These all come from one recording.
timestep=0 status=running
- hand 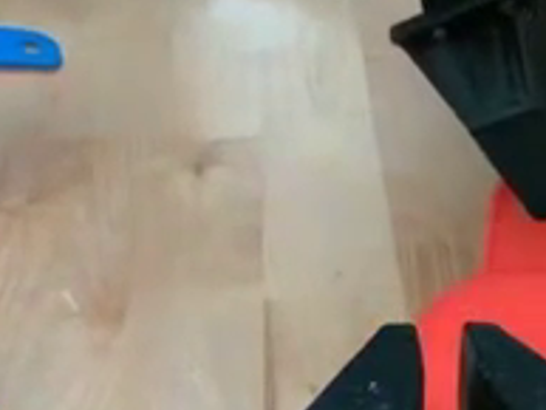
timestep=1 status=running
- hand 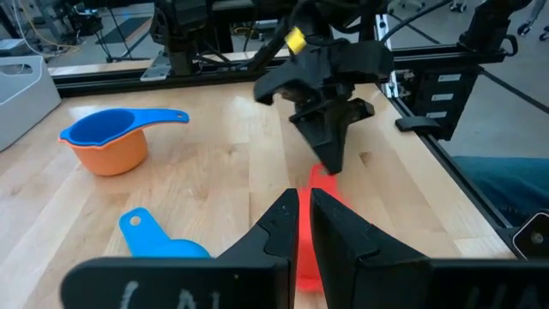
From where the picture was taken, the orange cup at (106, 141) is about 31.1 cm away.
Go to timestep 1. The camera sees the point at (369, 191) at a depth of 30.4 cm.
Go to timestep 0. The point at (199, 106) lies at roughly 40.8 cm from the camera.
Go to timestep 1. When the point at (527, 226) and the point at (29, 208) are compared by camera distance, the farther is the point at (29, 208).
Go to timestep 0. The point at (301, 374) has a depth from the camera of 28.4 cm.
